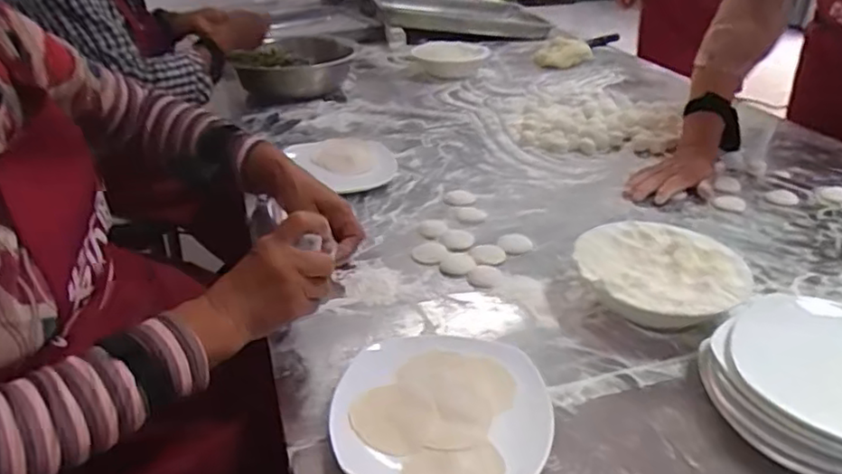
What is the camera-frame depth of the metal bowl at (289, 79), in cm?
137.2
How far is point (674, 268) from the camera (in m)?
0.664
